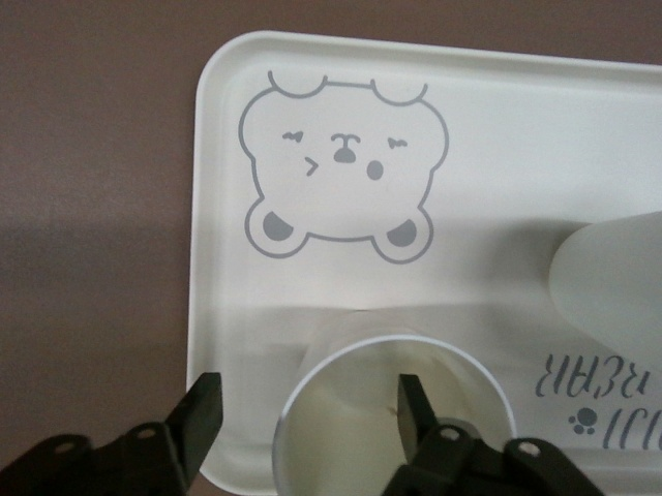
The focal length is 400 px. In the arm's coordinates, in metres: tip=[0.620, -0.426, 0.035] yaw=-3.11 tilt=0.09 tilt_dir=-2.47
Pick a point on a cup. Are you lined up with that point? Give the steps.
Cup: pixel (336, 439)
Going straight down, the gripper lands at: (309, 399)
Gap right in the picture: about 0.011 m
Gap up in the picture: about -0.018 m
Picture right, in the arm's axes = (cos(yaw), sin(yaw)) = (cos(-3.11), sin(-3.11)) = (-1.000, -0.032)
Picture up, in the arm's axes = (-sin(yaw), cos(yaw)) = (0.032, -1.000)
Move = gap right * picture right + gap up * picture up = 0.011 * (-1.000, -0.032) + (-0.018) * (0.032, -1.000) = (-0.012, 0.018) m
Target = tip + move = (0.620, -0.426) + (-0.012, 0.018) = (0.608, -0.408) m
Length of the move = sqrt((-0.012)^2 + 0.018^2) = 0.022 m
Lined up (within 0.02 m)? 0.022 >= 0.02, so no
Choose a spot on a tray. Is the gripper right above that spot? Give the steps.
Tray: pixel (408, 183)
Going straight down, the gripper lands at: (309, 399)
Gap right in the picture: about 0.051 m
Gap up in the picture: about 0.094 m
Picture right, in the arm's axes = (cos(yaw), sin(yaw)) = (cos(-3.11), sin(-3.11)) = (-1.000, -0.032)
Picture up, in the arm's axes = (-sin(yaw), cos(yaw)) = (0.032, -1.000)
Move = gap right * picture right + gap up * picture up = 0.051 * (-1.000, -0.032) + 0.094 * (0.032, -1.000) = (-0.048, -0.096) m
Target = tip + move = (0.620, -0.426) + (-0.048, -0.096) = (0.572, -0.522) m
Length of the move = sqrt((-0.048)^2 + (-0.096)^2) = 0.107 m
Lined up (within 0.02 m)? 0.107 >= 0.02, so no
